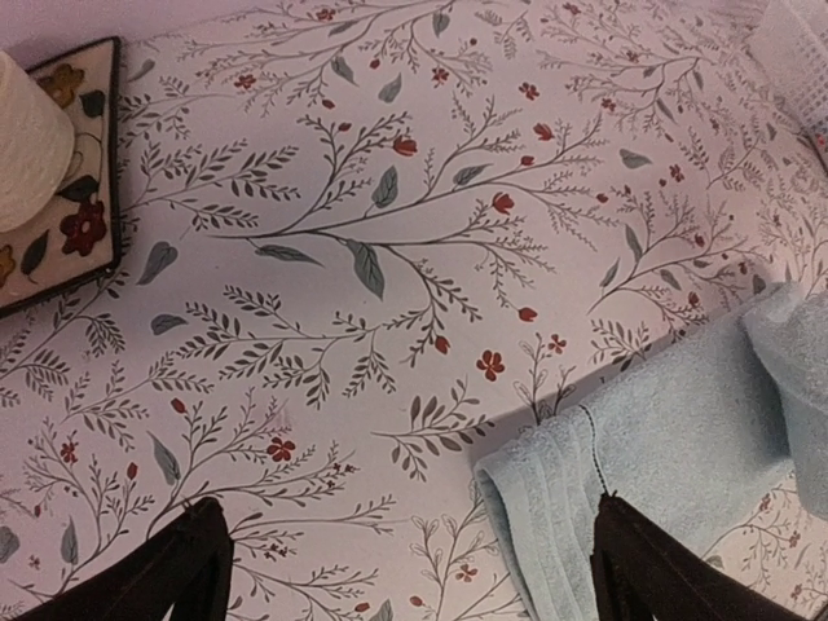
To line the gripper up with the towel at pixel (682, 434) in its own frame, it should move 18.7 cm to the right and 10.4 cm down.
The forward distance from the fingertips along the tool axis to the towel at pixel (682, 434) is 13.1 cm.
